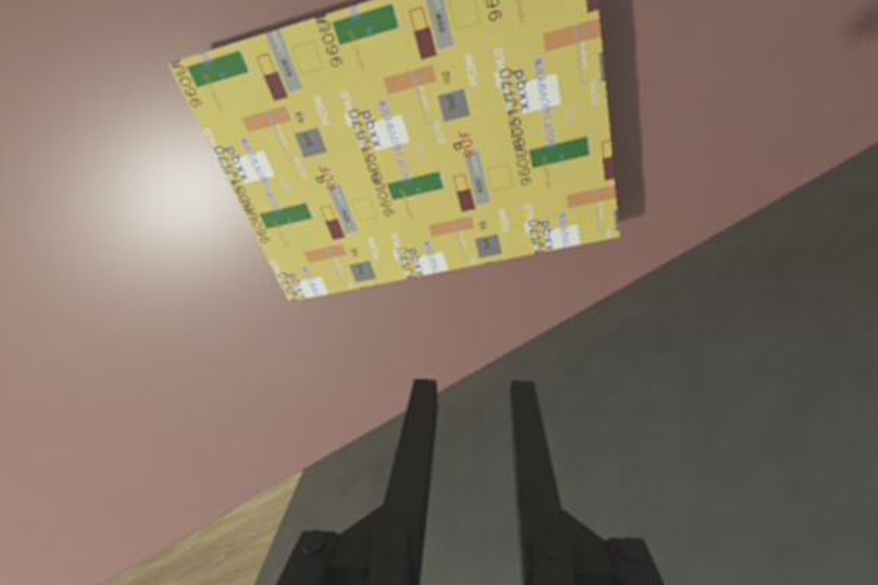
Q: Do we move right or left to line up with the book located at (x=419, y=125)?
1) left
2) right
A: 1)
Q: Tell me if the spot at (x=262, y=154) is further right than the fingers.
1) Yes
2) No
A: 2)
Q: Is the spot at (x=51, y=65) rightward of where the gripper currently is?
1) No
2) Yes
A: 1)
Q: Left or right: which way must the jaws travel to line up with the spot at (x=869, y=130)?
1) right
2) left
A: 1)
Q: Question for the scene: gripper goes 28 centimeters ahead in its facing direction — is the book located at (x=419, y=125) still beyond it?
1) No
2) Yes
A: 1)
